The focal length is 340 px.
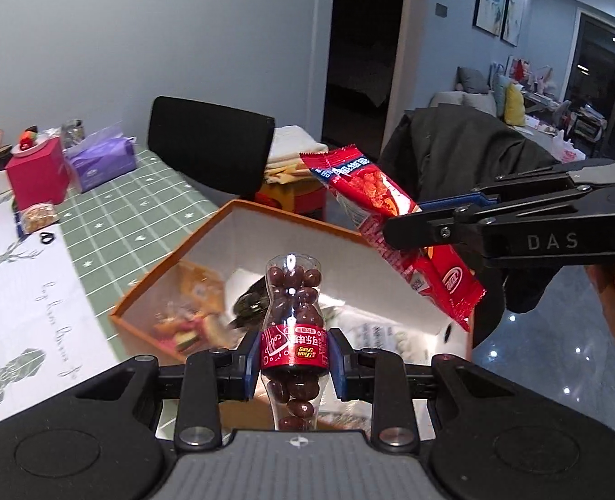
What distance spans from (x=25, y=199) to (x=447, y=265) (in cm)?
77.8

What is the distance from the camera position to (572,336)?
53.01 inches

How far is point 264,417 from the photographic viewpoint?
0.233 m

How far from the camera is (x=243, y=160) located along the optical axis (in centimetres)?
68.4

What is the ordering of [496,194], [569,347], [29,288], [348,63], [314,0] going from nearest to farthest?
[496,194], [29,288], [314,0], [569,347], [348,63]

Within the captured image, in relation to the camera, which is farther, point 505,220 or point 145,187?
point 145,187

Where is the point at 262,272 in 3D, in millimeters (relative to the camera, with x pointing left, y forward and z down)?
(63, 468, 31)

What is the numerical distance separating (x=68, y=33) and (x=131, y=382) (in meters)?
1.014

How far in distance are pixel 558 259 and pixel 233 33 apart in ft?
3.962

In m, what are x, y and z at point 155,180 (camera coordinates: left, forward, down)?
(0.329, 0.675, -0.152)

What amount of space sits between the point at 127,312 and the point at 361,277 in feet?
0.862

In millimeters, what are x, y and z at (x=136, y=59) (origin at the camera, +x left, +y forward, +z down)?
(503, 804, -569)

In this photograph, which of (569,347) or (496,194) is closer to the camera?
(496,194)

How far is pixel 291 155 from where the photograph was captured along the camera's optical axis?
1.036m

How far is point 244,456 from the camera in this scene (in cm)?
5.3

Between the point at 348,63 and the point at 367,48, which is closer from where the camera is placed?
the point at 367,48

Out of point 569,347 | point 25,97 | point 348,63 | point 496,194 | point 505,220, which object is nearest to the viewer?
point 505,220

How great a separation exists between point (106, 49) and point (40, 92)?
0.225 meters

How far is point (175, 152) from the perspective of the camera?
2.609ft

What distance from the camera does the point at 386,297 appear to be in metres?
0.407

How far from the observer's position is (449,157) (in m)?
0.644

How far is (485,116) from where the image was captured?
26.07 inches

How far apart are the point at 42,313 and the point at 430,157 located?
2.484 ft
